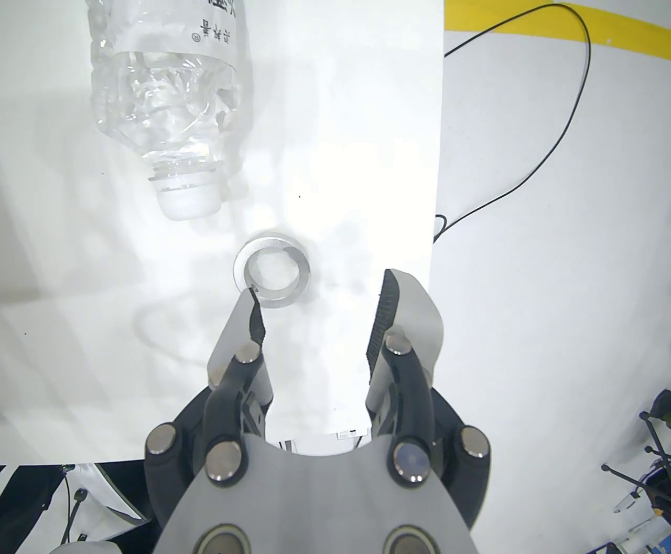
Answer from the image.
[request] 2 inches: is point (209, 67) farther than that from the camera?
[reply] yes
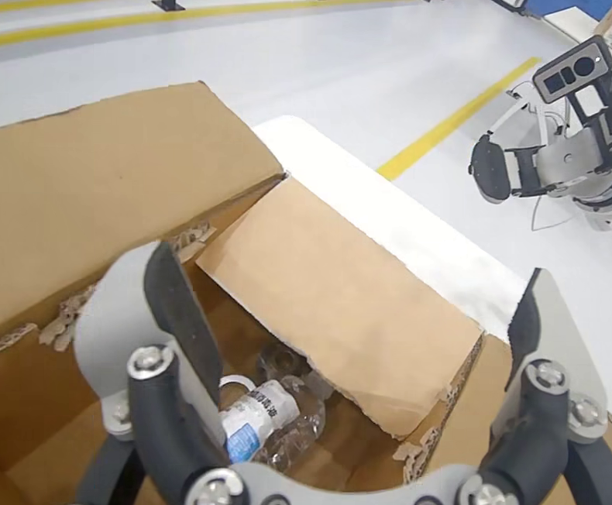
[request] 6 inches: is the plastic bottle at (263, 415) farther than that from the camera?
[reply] yes
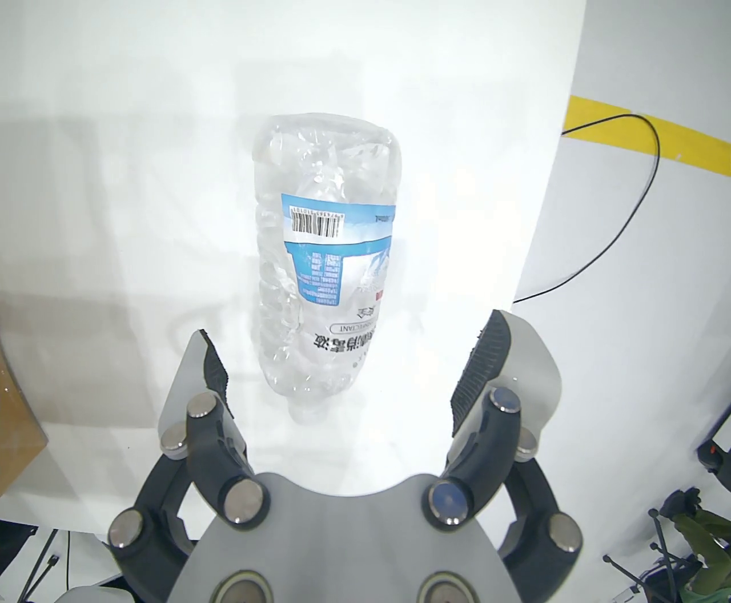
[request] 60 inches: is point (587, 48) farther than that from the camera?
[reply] no
